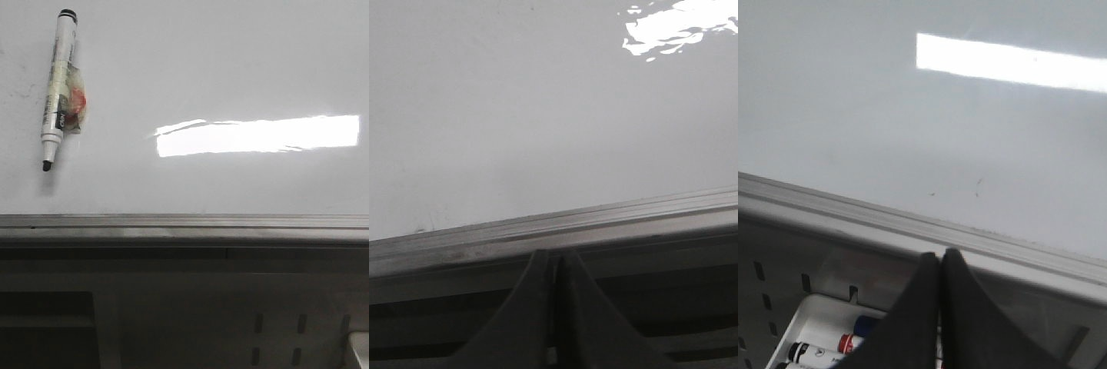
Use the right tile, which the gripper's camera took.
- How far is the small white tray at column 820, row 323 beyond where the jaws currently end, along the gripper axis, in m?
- 0.139 meters or so.
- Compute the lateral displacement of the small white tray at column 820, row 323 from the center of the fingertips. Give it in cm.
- That's 9.3 centimeters left.
